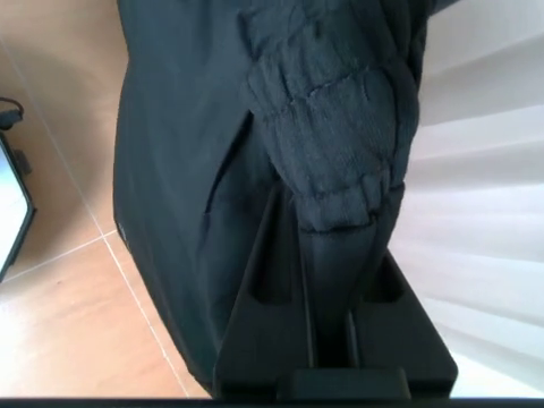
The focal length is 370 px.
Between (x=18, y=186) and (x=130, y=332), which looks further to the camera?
(x=130, y=332)

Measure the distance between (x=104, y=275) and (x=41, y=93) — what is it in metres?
0.523

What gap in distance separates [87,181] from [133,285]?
0.323 meters

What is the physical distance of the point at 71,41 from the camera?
100.9cm

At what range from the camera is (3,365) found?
3.082 feet

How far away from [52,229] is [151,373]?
50.9 cm

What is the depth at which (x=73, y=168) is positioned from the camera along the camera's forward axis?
1006 millimetres

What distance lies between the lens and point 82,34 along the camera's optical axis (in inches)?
40.17

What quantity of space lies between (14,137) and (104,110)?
0.765ft

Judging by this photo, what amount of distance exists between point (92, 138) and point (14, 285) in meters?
0.433

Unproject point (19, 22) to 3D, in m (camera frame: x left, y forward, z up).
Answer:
(0.659, 0.956, 0.476)

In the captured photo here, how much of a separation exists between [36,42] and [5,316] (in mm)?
722

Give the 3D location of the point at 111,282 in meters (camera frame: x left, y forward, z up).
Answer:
(0.461, 1.053, -0.227)

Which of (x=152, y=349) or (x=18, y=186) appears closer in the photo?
(x=18, y=186)

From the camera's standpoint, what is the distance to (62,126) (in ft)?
3.264

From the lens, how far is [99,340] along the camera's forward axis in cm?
103.7

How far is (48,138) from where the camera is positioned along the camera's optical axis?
97.8cm

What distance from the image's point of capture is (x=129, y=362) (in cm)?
107.1

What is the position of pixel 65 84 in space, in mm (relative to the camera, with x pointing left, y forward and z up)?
(564, 998, 326)

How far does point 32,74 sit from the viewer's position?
0.963 meters
